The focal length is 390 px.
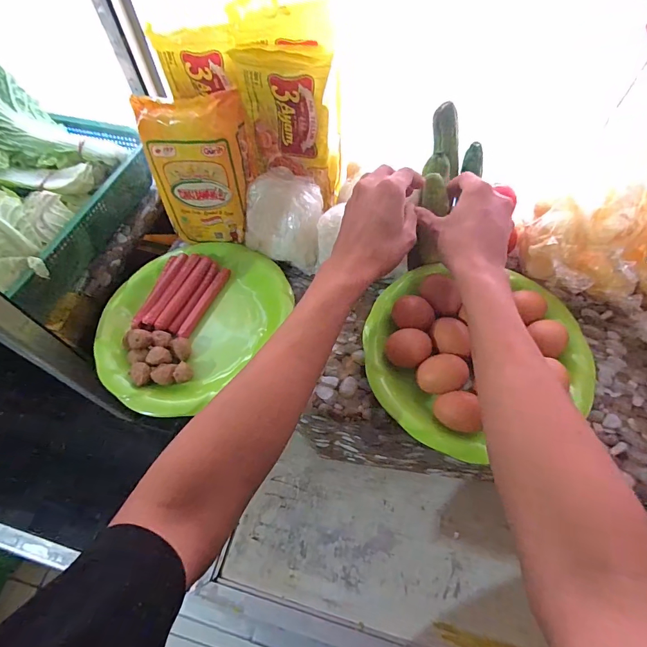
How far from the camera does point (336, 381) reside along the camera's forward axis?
1.479 feet

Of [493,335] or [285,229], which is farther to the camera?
[285,229]

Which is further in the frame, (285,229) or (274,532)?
(274,532)

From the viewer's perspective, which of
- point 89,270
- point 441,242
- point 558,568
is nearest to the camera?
point 558,568

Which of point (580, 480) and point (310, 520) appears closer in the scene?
point (580, 480)

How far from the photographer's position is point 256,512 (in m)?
0.577

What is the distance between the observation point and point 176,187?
49.5 centimetres

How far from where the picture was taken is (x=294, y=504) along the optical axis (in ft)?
1.913

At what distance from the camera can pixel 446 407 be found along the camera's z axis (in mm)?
386

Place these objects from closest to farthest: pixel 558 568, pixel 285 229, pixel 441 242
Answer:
1. pixel 558 568
2. pixel 441 242
3. pixel 285 229

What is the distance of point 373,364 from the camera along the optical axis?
1.443 ft

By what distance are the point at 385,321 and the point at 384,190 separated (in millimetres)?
158

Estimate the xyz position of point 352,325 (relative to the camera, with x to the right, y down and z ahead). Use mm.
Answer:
(36, 3, 483)

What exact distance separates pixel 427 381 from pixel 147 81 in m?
0.539

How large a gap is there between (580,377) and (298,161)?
0.405 meters

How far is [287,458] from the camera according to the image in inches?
23.86

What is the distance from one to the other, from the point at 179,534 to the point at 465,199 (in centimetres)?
38.9

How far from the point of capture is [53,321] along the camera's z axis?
0.503m

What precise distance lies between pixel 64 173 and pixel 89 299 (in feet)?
0.582

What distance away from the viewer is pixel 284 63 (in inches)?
15.88

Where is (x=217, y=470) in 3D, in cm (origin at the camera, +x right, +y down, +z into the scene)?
(-7.6, 10.6, 28.0)

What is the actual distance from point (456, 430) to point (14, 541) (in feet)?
2.191

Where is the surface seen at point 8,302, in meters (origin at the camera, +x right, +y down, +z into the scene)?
(-0.332, -0.022, 0.410)
